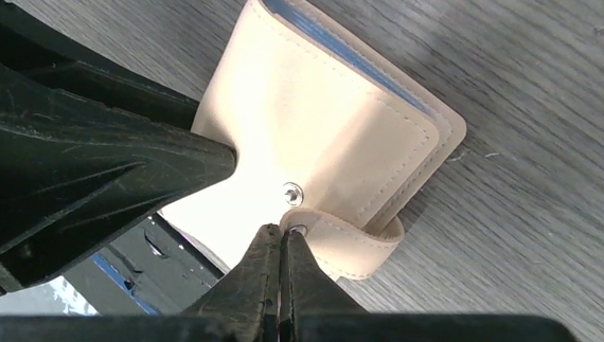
What is the depth value of point <124, 123>? 12.8 cm
Range to point <355, 227>? 14.7 cm
distance camera point <412, 124> 12.8 cm
Can you measure point <355, 227> to point <145, 205>? 7.2 cm
Depth to point <547, 193>, please. 13.4 cm
How far away from the viewer does point <375, 317> sit? 3.5 cm
